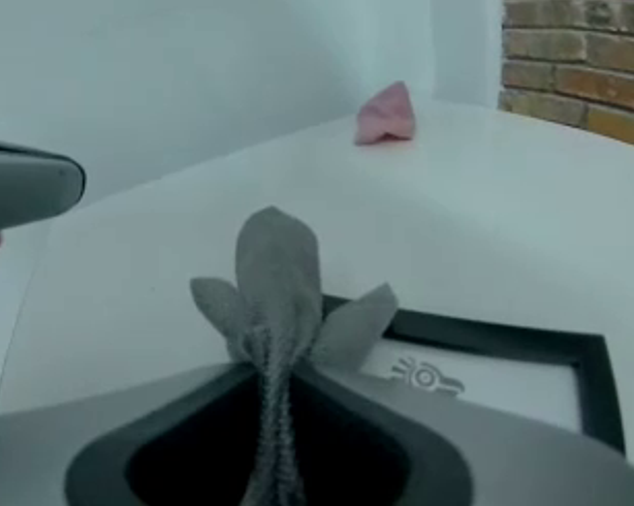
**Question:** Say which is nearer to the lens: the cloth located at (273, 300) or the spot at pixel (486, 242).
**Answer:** The cloth located at (273, 300)

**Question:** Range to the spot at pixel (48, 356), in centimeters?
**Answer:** Approximately 14.5 centimeters

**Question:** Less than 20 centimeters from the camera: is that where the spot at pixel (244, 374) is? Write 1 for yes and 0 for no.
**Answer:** 1

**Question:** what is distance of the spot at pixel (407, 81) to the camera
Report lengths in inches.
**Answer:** Approximately 20.2 inches

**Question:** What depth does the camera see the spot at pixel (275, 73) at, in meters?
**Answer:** Approximately 0.461 meters

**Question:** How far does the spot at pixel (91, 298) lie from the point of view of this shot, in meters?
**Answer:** Approximately 0.185 meters

